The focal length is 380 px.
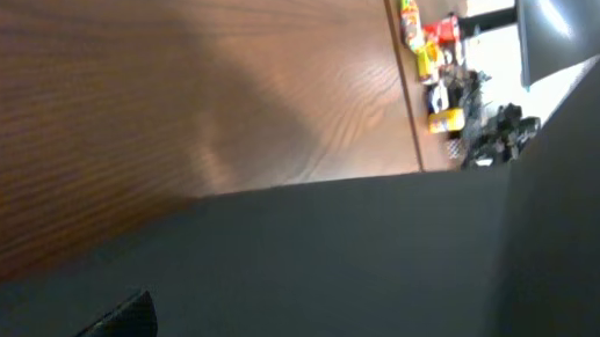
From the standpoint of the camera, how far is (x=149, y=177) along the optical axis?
31.5 cm

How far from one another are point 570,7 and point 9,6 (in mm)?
1653

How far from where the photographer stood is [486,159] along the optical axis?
1.50 metres

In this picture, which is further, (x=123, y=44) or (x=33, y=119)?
(x=123, y=44)

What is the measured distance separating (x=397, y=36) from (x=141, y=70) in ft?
2.48

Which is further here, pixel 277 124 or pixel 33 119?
pixel 277 124

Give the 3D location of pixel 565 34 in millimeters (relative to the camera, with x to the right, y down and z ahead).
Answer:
(1063, -540, 1426)

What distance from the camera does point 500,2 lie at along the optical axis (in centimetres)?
223.9

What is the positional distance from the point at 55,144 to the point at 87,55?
71 millimetres

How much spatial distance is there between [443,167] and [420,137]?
9.85 inches

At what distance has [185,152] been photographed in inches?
13.73

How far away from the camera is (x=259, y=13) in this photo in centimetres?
46.3

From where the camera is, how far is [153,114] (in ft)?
1.07

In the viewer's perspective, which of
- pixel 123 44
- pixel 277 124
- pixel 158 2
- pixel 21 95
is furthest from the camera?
pixel 277 124

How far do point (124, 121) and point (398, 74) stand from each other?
73.0 cm

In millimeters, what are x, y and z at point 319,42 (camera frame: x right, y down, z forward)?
(32, -194, 583)

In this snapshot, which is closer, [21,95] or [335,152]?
[21,95]

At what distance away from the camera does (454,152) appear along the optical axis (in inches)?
52.00

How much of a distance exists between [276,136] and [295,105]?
6.5 centimetres

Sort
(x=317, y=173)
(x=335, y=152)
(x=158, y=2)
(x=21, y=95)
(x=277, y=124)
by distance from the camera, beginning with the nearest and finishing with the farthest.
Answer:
(x=21, y=95)
(x=158, y=2)
(x=277, y=124)
(x=317, y=173)
(x=335, y=152)

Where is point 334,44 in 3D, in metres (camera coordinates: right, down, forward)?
(0.059, -0.205, 0.625)

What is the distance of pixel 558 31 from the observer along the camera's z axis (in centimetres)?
140.6

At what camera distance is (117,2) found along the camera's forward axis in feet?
1.01
